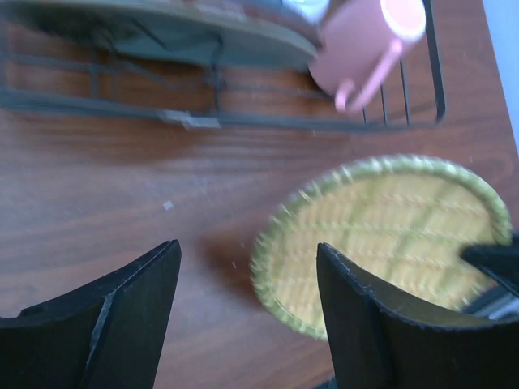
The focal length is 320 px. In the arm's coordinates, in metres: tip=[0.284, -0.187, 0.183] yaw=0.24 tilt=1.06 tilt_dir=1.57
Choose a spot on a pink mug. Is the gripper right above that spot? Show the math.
Pink mug: at (368, 34)
Going straight down, the gripper lands at: (181, 249)
Error right in the picture ≈ 0.140 m
Error up in the picture ≈ 0.197 m
Picture right, in the arm's axes = (cos(yaw), sin(yaw)) = (cos(0.24), sin(0.24)) = (0.971, 0.238)
Picture up, in the arm's axes = (-sin(yaw), cos(yaw)) = (-0.238, 0.971)
Move = error right × picture right + error up × picture up = 0.140 × (0.971, 0.238) + 0.197 × (-0.238, 0.971) = (0.089, 0.225) m
New position = tip + move = (0.284, -0.187) + (0.089, 0.225) = (0.373, 0.038) m
Length of the move = √(0.089² + 0.225²) = 0.242 m
Lined up (within 0.02 m)? 0.242 ≥ 0.02, so no
